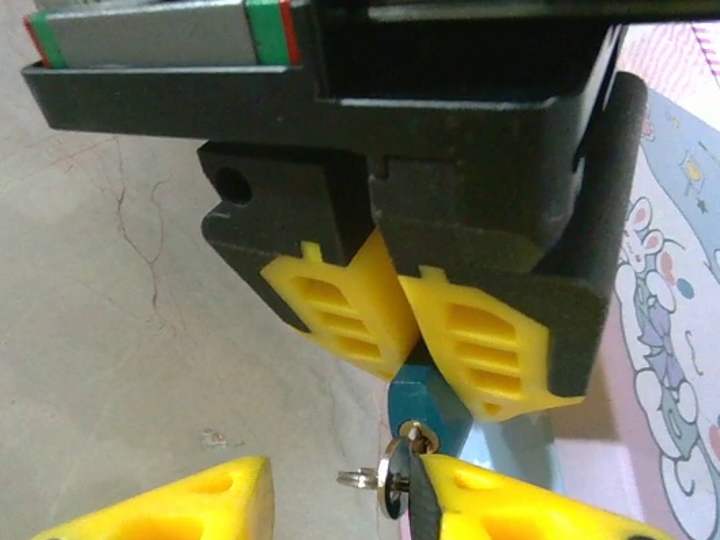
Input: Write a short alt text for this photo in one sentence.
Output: A black gripper with yellow fingers holds a teal object with a metal ring attached, above a grey surface and a cartoon-patterned cloth or mat.
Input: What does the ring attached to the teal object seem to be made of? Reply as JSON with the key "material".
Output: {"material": "metal"}
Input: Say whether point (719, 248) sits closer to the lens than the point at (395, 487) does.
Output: No
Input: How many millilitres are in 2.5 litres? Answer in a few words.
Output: 2500 millilitres
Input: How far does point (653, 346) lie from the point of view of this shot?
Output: I'd say 12.3 centimetres.
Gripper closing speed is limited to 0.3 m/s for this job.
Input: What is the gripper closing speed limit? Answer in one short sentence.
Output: The gripper closing speed limit is 0.3 m/s.
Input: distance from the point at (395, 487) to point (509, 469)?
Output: Roughly 4.3 centimetres in a straight line.
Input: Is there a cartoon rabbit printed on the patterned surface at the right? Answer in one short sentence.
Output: Yes, a cartoon rabbit is printed on it.
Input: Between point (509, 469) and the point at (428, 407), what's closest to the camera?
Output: The point at (428, 407).
